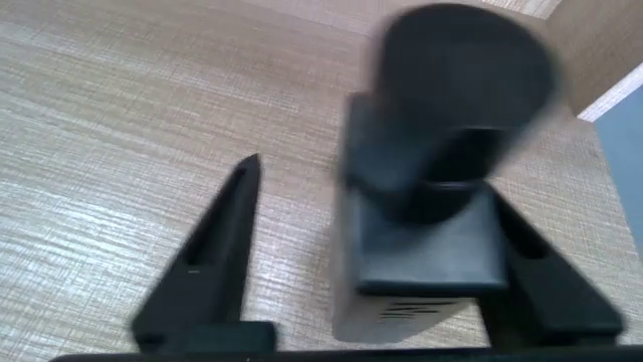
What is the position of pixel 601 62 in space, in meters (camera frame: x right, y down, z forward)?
(0.213, -0.089, 0.241)

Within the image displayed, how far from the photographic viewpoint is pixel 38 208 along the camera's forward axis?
0.528ft

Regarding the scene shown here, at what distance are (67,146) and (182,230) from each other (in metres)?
0.08

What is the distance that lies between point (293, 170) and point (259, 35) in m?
0.12

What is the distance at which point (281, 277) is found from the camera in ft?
0.53

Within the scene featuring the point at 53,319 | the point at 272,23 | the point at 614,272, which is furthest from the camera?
the point at 272,23

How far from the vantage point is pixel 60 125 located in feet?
0.61

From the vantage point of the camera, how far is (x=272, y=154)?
197 mm

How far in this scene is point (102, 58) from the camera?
21.4 cm

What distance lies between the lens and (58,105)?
192 mm

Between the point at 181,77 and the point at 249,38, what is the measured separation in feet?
0.20

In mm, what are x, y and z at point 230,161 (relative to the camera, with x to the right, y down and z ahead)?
(-50, -12, 190)

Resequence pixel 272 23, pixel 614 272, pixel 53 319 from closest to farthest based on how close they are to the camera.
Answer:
pixel 53 319
pixel 614 272
pixel 272 23

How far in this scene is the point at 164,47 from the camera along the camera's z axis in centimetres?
22.7

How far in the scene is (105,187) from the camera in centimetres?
17.1

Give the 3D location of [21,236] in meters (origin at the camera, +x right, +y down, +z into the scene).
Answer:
(-0.139, 0.026, 0.154)

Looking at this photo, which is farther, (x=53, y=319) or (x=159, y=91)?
(x=159, y=91)

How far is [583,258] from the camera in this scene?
0.19m

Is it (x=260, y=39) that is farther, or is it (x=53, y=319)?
(x=260, y=39)

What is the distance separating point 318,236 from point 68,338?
0.12 meters

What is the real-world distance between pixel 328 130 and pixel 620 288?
0.638 feet

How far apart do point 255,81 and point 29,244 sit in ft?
0.50

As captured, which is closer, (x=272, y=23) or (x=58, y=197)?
(x=58, y=197)
